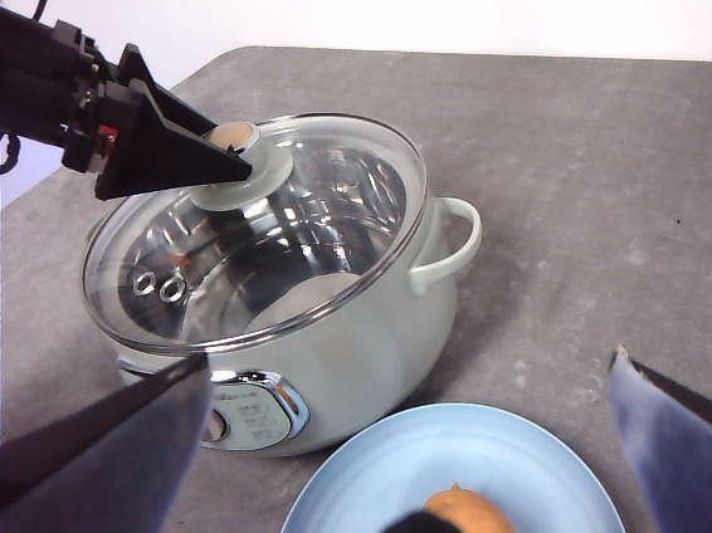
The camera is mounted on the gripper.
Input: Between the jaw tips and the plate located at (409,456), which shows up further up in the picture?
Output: The jaw tips
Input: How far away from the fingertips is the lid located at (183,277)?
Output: 35.0 cm
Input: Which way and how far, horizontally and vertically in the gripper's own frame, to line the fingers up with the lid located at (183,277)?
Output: 17.5 cm left; 10.0 cm down
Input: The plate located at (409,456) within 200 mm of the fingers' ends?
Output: No
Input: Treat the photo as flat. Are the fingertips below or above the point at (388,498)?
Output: Above
